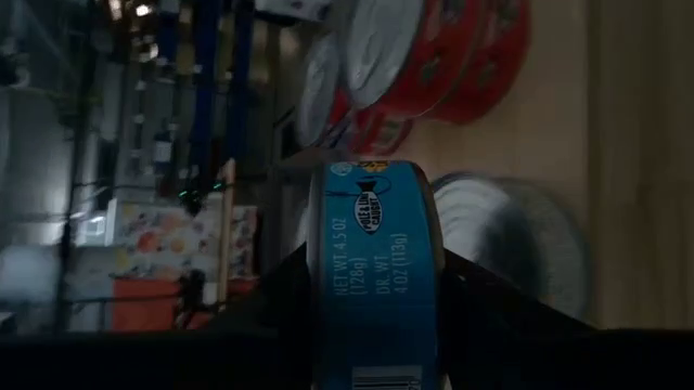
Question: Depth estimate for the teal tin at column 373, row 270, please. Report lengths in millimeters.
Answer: 80 mm

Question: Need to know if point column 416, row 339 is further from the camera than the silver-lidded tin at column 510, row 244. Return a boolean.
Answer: false

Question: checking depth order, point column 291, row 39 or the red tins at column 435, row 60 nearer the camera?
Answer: the red tins at column 435, row 60

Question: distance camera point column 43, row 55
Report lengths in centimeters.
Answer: 315.2 cm

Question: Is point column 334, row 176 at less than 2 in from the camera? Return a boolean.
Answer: false

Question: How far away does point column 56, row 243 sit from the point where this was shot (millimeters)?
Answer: 3211 mm

